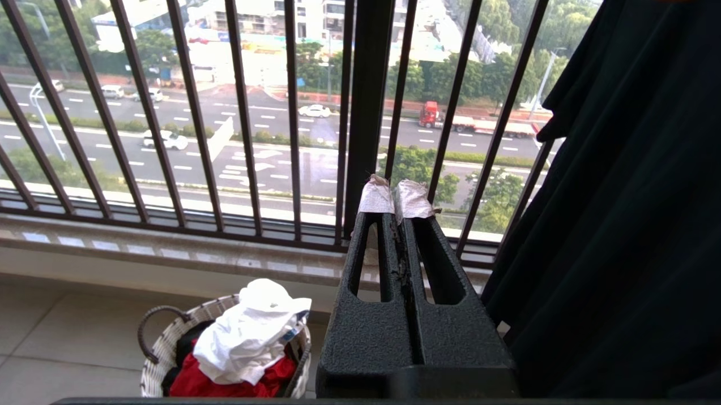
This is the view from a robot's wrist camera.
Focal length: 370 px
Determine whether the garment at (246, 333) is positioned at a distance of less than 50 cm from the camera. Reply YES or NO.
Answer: NO.
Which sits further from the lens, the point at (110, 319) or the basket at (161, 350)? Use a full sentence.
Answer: Of the basket at (161, 350) and the point at (110, 319), the more remote from the camera is the point at (110, 319).
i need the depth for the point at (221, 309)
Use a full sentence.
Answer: By my estimate, the point at (221, 309) is 101.5 cm from the camera.
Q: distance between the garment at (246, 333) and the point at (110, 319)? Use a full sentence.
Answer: A straight line from the garment at (246, 333) to the point at (110, 319) would be 84.1 cm long.
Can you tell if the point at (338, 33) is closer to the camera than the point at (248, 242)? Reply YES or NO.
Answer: YES.
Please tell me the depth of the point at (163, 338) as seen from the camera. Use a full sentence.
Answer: Seen from the camera, the point at (163, 338) lies at a depth of 91.5 cm.
